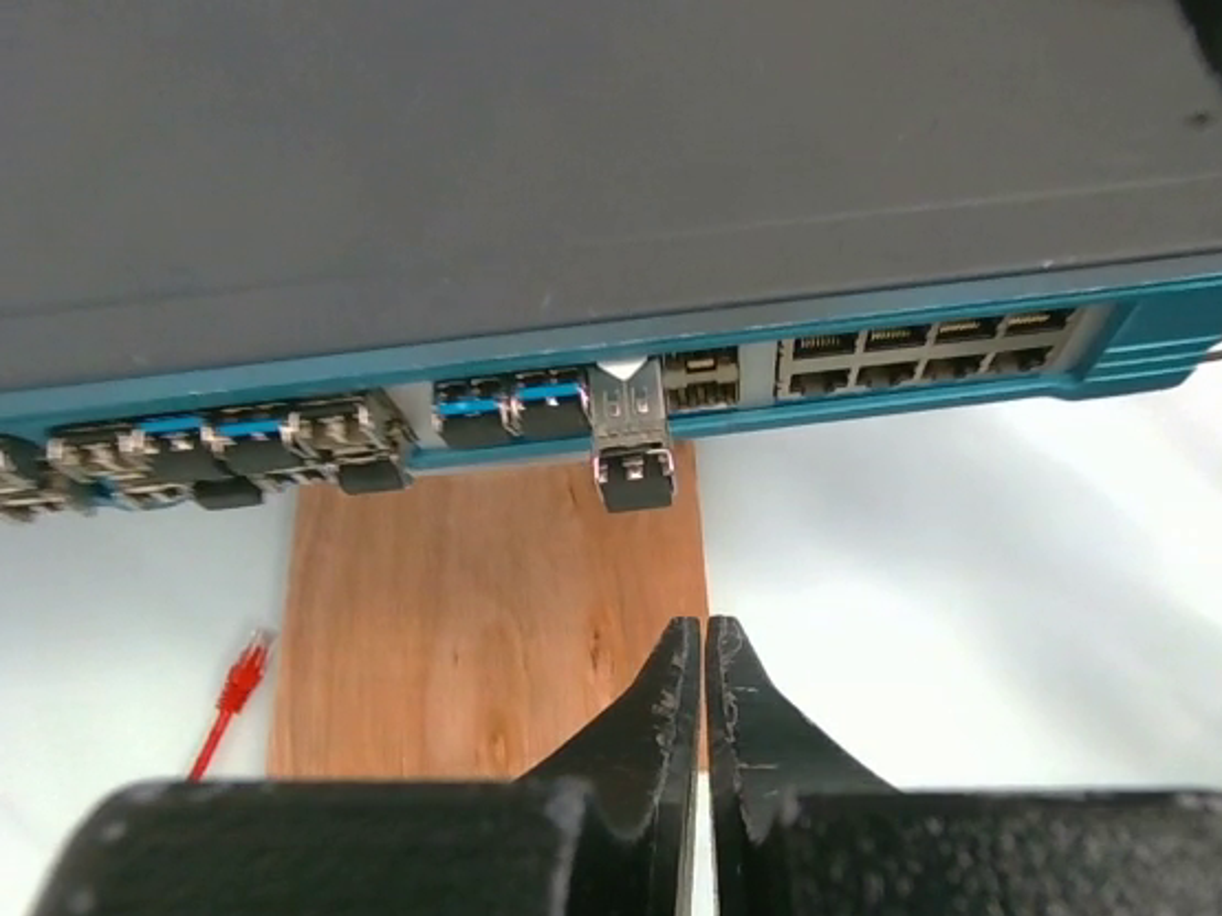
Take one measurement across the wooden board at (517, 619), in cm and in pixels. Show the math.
True size ≈ 21.9 cm
Edges: (280, 647), (704, 598)
Size in pixels = sqrt((704 - 280)^2 + (647 - 598)^2) = 427 px
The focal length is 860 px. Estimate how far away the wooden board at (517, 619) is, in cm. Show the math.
Depth = focal length * true size / size in pixels = 860 * 21.9 / 427 = 44.1 cm
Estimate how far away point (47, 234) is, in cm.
16.2
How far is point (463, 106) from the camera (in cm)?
17.1
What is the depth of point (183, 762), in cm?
42.6
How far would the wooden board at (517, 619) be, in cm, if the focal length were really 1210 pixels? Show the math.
Depth = focal length * true size / size in pixels = 1210 * 21.9 / 427 = 62.1 cm
